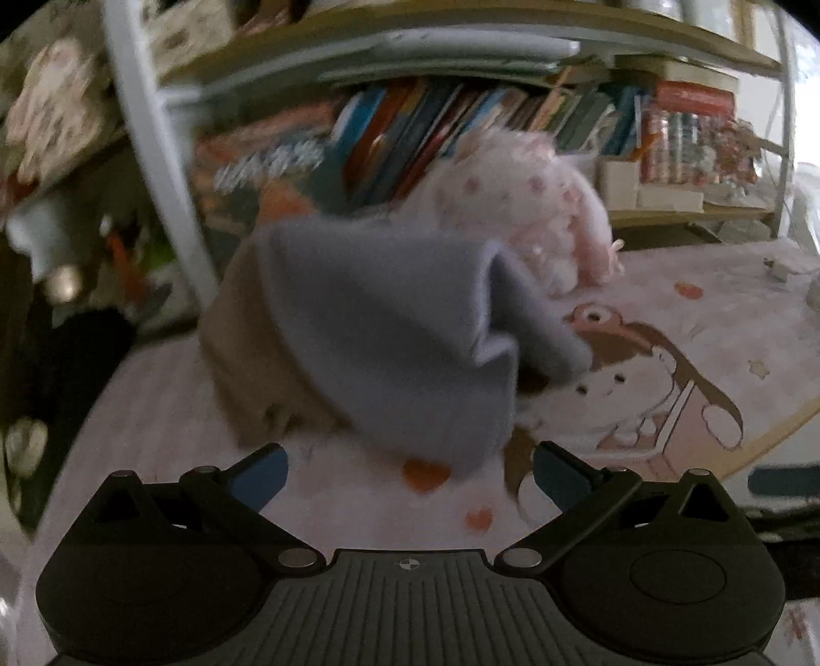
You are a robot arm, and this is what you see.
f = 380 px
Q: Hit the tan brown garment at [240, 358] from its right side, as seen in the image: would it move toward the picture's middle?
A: No.
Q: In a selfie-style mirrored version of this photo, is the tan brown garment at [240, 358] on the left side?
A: No.
